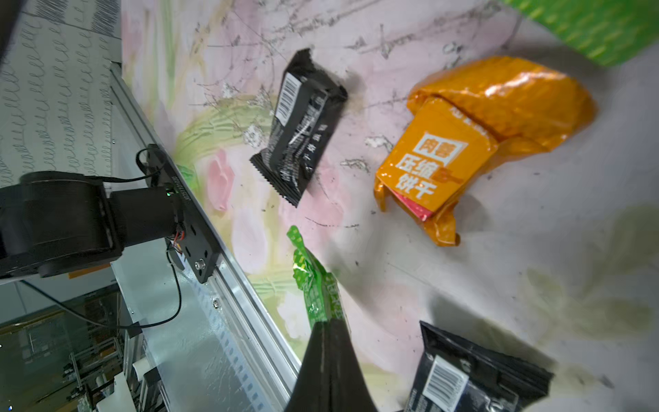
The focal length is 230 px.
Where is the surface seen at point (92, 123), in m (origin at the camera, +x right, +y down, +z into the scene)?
(-0.450, -0.142, 0.443)

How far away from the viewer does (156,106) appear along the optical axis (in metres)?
0.317

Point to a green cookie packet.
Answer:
(314, 286)

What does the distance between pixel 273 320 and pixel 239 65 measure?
220mm

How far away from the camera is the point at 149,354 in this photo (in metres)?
0.567

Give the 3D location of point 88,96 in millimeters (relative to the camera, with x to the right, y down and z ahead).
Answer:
(-427, -178, 414)

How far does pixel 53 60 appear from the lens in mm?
359

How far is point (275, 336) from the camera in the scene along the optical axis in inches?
9.06

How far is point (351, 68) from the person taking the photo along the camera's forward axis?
0.134 metres

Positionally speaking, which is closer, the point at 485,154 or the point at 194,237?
the point at 485,154

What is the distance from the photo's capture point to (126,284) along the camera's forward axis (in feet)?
2.017

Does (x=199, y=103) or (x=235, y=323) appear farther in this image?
(x=235, y=323)

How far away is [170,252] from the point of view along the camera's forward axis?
1.115ft

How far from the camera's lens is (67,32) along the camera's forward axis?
35.0 centimetres

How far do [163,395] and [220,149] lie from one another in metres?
0.618

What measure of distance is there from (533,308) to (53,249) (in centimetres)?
34.5

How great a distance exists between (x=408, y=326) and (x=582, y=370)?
7.1 cm

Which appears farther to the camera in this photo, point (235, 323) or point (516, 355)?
point (235, 323)
